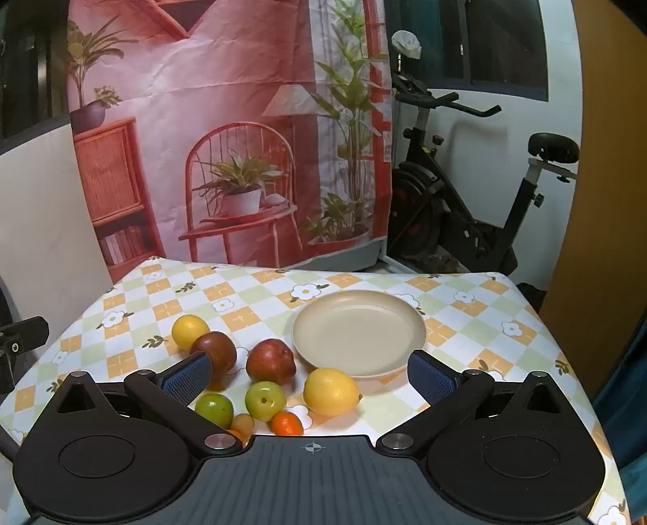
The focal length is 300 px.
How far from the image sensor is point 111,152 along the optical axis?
71.2cm

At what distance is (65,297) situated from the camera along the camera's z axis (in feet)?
3.408

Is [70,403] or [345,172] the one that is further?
[345,172]

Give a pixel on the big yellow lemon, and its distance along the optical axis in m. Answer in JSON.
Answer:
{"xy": [330, 391], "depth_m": 0.308}

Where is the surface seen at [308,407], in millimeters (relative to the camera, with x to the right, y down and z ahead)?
(-1, 143, 325)

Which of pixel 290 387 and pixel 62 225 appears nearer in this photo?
pixel 290 387

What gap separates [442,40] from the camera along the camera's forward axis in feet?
4.023

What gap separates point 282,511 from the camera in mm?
38

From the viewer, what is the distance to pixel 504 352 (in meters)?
0.384

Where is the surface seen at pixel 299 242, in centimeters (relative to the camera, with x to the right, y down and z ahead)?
(-3.9, -16.2, 124.4)

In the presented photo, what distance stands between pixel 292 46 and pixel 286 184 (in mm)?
548

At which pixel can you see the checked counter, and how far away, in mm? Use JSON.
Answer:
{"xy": [465, 322], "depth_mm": 454}

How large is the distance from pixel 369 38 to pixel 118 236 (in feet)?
4.113

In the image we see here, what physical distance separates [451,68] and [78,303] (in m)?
2.296

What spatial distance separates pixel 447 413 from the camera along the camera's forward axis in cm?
6.4

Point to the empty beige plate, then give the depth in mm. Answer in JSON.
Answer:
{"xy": [418, 322], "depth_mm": 435}

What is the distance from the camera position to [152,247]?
3.014ft

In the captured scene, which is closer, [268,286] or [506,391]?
[506,391]

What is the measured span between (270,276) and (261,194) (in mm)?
538

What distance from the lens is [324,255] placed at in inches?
52.78
